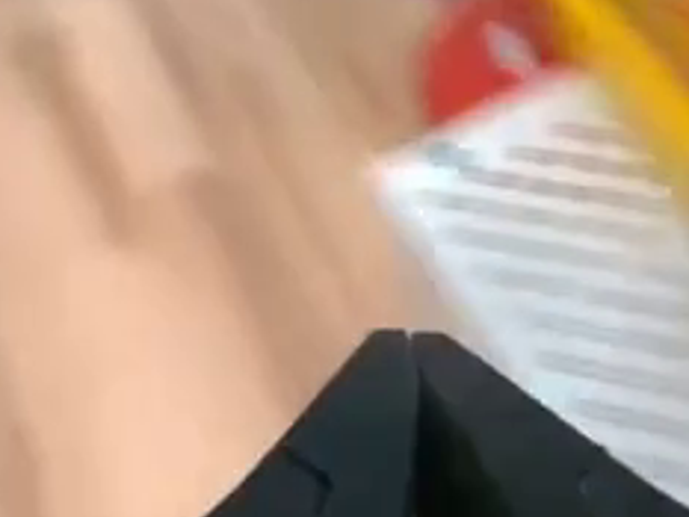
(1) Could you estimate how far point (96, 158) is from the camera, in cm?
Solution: 52.2 centimeters
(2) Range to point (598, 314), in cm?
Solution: 26.0 centimeters
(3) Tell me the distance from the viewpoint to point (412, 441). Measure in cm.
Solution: 8.0 centimeters
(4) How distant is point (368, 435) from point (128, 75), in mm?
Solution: 507 millimeters
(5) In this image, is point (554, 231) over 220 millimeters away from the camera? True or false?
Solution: true
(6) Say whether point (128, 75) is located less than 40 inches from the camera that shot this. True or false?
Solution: true
